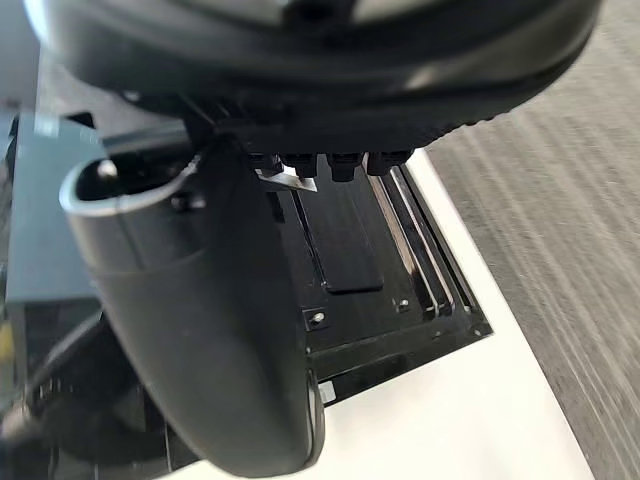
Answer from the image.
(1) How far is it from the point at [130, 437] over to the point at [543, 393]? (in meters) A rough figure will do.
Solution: 0.57
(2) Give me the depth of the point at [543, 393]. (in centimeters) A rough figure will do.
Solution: 48
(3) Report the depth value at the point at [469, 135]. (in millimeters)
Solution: 664
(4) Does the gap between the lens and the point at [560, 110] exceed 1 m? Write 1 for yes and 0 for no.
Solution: 0
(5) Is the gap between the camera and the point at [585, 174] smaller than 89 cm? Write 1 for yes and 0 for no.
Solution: 1
